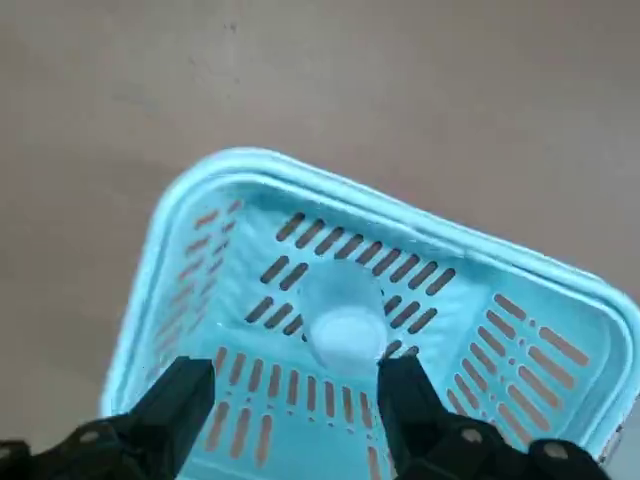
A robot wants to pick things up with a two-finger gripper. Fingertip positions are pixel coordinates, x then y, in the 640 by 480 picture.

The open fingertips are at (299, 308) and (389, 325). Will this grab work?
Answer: Yes

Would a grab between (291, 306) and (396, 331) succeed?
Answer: Yes

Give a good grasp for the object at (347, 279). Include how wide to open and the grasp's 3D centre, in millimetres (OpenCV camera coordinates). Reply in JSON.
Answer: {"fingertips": [[291, 326], [396, 305]], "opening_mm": 84, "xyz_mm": [16, 56, 304]}

